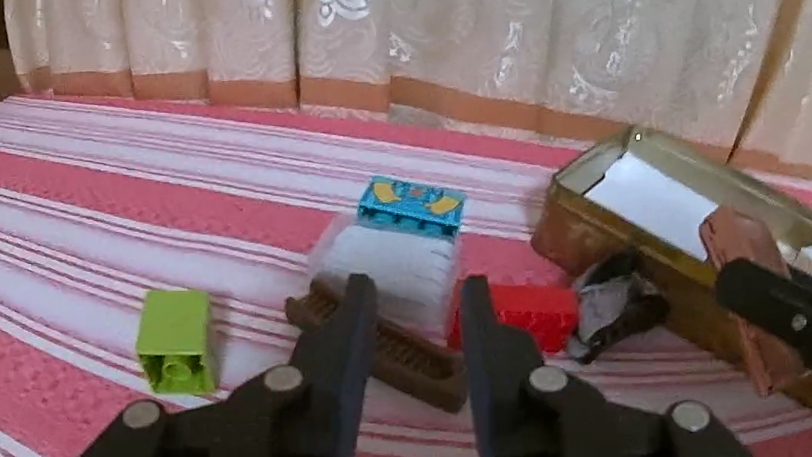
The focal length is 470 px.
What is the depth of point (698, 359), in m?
0.234
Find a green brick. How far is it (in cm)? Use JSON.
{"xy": [176, 342], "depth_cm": 17.0}
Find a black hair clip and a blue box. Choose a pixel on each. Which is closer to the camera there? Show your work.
Black hair clip: pixel (616, 315), depth ≈ 22.5 cm
Blue box: pixel (409, 208), depth ≈ 28.6 cm
Depths: 22.5 < 28.6
Closer: black hair clip
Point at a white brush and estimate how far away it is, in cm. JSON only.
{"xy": [389, 256], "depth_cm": 26.0}
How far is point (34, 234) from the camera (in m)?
0.242
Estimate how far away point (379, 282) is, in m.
0.241
